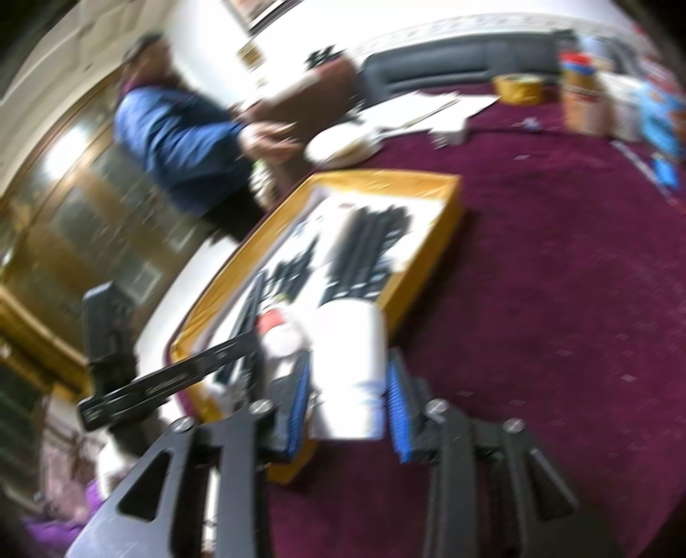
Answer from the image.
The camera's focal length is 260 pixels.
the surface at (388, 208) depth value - 280 millimetres
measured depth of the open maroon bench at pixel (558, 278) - 162 millimetres
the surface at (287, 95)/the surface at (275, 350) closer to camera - the surface at (275, 350)
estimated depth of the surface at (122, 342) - 165 millimetres
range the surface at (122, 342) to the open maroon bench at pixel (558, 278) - 368 millimetres
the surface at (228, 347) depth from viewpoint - 205 millimetres
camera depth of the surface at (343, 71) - 1302 millimetres
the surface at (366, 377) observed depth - 103 millimetres
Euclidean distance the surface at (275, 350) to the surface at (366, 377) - 136 millimetres
